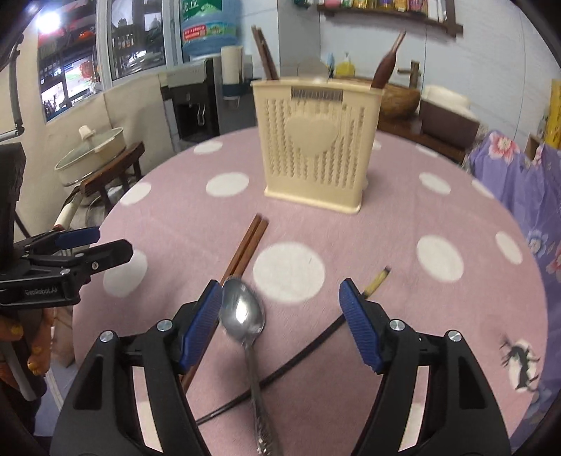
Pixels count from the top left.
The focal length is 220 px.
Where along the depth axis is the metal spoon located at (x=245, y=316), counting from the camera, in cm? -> 15.6
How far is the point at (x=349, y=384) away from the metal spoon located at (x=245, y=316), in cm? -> 9.9
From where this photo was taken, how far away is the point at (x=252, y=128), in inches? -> 21.7
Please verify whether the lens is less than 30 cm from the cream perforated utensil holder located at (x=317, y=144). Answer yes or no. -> yes
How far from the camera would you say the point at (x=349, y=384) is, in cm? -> 12.4
